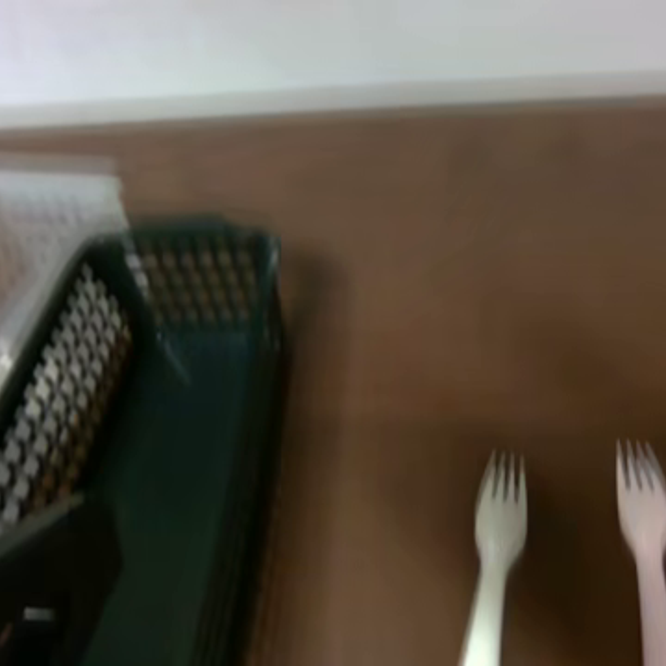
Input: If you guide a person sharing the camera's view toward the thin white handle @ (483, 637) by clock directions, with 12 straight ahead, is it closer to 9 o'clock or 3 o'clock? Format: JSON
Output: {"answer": "3 o'clock"}
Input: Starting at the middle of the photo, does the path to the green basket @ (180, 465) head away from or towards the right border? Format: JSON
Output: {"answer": "away from"}
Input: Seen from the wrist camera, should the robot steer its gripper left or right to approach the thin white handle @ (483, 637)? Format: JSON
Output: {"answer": "right"}
